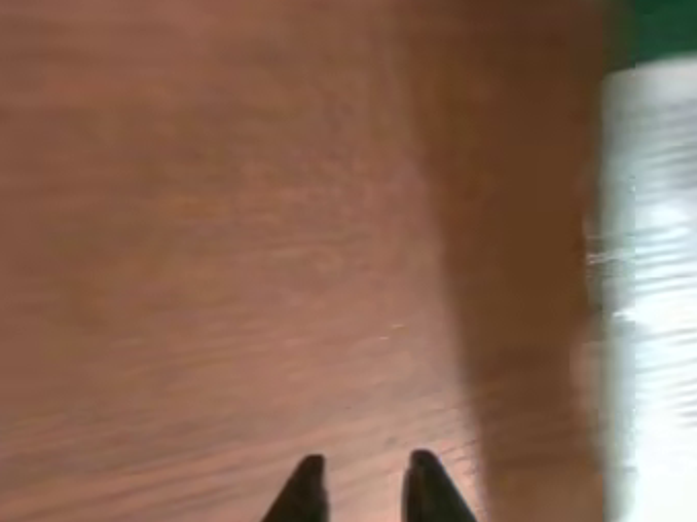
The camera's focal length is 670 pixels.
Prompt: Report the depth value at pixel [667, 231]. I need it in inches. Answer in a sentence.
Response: The distance from the camera to pixel [667, 231] is 10.7 in.

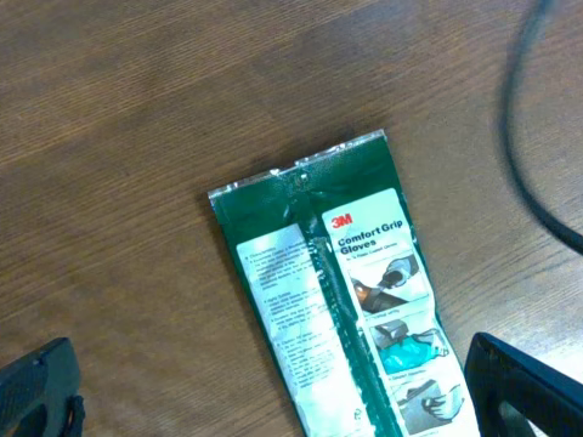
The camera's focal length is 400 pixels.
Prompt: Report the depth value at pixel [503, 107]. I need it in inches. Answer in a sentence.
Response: The distance from the camera to pixel [503, 107] is 13.5 in.

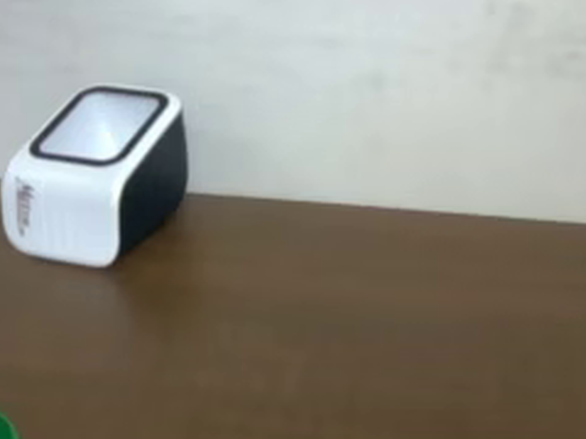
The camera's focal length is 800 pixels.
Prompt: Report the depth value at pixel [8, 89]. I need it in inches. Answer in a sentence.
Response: The distance from the camera to pixel [8, 89] is 26.4 in.

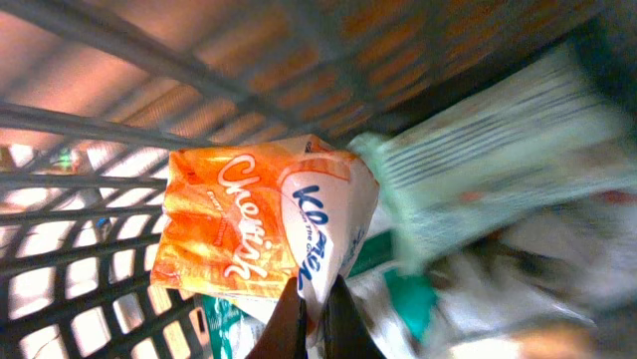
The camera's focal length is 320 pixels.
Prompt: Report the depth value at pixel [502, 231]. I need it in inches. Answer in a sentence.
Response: The distance from the camera to pixel [502, 231] is 6.5 in.

